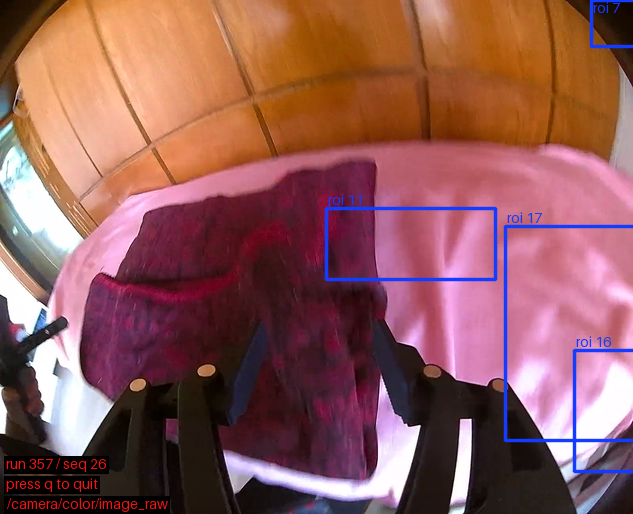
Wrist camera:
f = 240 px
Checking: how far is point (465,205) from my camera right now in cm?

The camera is 29.0cm from point (465,205).

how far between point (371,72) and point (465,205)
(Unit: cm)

Around 36.9cm, point to point.

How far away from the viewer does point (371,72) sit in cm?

40.8cm.

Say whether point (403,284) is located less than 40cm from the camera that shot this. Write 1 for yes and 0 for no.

1

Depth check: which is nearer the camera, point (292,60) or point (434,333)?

Point (434,333), by the look of it.

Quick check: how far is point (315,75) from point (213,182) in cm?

roughly 35.7cm

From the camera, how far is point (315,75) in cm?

Estimated at 43.1cm.

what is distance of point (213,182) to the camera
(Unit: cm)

Point (213,182) sits about 55.4cm away.

